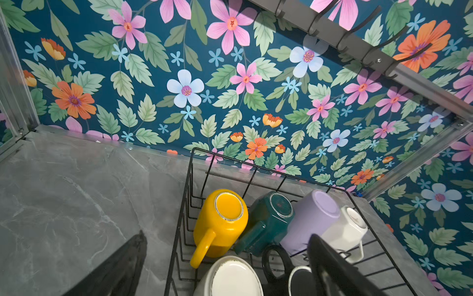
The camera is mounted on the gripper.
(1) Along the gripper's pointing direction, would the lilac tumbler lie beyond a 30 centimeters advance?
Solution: no
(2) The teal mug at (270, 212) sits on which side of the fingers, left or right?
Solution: right
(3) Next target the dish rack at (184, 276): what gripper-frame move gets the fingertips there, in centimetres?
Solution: left: 7.2 centimeters; down: 23.0 centimeters; forward: 10.7 centimeters
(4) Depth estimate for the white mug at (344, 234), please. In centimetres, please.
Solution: 34.3 centimeters
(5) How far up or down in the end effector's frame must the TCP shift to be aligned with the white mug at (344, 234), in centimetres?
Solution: down: 21.4 centimeters
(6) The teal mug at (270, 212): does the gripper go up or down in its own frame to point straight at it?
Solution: down
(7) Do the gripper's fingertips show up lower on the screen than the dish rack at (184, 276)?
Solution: no
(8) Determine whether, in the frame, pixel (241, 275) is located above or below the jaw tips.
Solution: below
